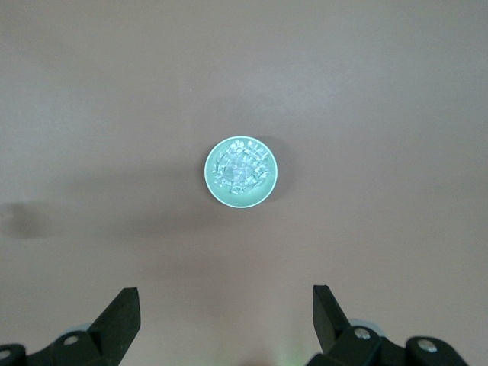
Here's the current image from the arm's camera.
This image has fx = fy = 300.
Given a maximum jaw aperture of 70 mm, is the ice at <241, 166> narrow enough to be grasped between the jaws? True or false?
false
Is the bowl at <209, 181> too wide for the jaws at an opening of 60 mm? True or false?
true
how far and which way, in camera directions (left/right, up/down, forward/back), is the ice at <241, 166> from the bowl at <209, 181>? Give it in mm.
right by 61 / up by 29 / forward by 6
